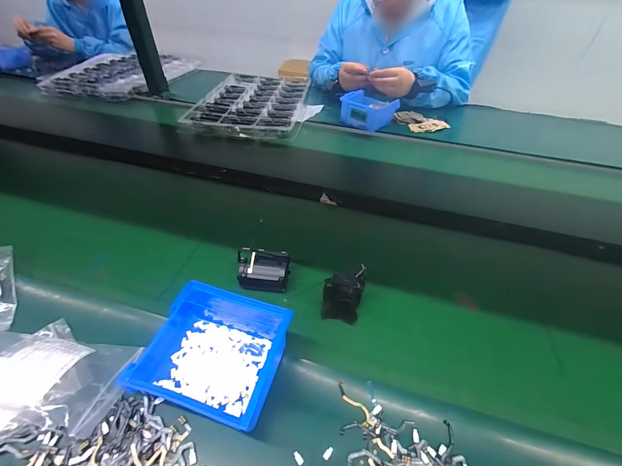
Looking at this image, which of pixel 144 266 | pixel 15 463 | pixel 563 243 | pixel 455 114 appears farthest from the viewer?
pixel 455 114

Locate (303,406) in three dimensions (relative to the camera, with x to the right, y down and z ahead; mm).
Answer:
(-8, 176, 292)

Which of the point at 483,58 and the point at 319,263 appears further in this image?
the point at 483,58

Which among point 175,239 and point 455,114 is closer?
point 175,239

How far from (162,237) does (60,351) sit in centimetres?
20.5

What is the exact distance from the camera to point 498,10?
3.552 feet

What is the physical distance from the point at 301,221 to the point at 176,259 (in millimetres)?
232

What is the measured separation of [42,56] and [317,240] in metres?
1.447

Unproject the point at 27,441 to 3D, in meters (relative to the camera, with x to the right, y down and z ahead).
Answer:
(-0.261, 0.192, 0.264)

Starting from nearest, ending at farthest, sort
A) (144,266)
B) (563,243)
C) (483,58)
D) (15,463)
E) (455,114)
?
(15,463)
(144,266)
(563,243)
(455,114)
(483,58)

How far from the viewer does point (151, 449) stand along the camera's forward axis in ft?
0.854

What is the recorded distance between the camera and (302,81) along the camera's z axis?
1.025 m

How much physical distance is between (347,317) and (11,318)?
0.411 metres

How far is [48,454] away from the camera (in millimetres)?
258

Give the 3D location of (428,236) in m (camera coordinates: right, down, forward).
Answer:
(0.222, 0.006, 0.546)

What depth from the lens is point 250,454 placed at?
0.264 metres

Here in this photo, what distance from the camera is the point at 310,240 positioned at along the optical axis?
574mm

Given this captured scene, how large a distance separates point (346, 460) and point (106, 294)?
1.226 ft

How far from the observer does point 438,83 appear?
85.1cm

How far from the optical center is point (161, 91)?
881 millimetres

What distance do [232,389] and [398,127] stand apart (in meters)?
0.755

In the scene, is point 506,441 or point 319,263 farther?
point 319,263

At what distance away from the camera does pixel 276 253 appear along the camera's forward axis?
387 millimetres
